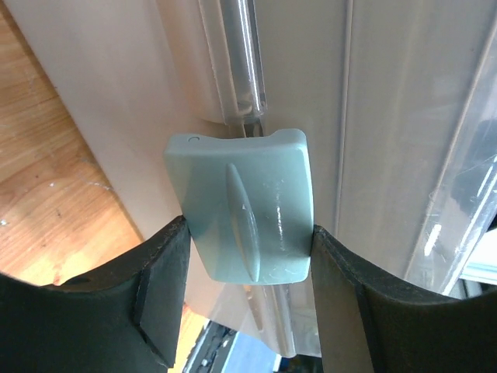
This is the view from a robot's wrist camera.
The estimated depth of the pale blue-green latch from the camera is 0.113 m.
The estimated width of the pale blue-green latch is 0.053 m.
